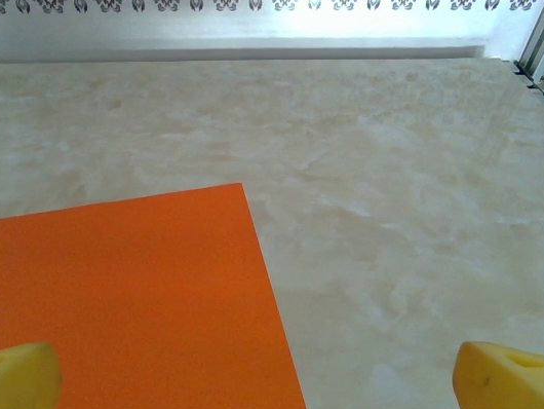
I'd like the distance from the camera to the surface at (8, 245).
approximately 0.232 meters
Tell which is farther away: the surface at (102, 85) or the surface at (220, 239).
the surface at (102, 85)
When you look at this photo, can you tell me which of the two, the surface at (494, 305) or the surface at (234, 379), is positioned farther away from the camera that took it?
the surface at (494, 305)
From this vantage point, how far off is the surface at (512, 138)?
approximately 0.323 meters
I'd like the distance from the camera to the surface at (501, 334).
approximately 0.200 meters
